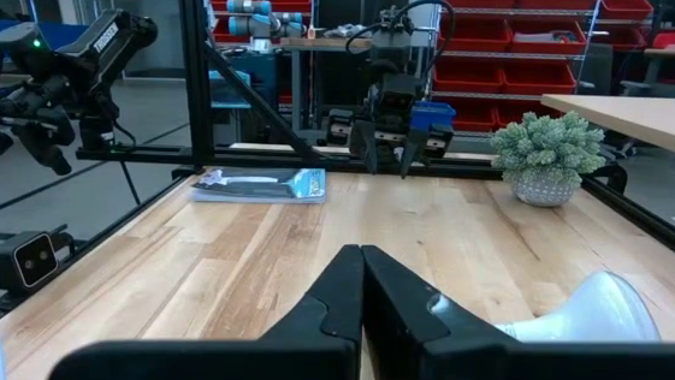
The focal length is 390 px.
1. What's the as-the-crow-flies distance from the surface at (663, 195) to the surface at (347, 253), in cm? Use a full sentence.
The segment joining the surface at (663, 195) and the surface at (347, 253) has a length of 333.6cm.
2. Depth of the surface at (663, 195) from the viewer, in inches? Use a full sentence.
Seen from the camera, the surface at (663, 195) lies at a depth of 104.3in.
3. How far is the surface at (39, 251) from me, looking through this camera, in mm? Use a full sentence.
The estimated depth of the surface at (39, 251) from the camera is 382mm.
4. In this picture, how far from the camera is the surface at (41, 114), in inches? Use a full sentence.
The depth of the surface at (41, 114) is 26.1in.
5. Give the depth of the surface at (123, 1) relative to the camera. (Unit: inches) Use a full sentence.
The z-distance from the camera to the surface at (123, 1) is 163.6in.
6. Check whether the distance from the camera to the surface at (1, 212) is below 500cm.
yes
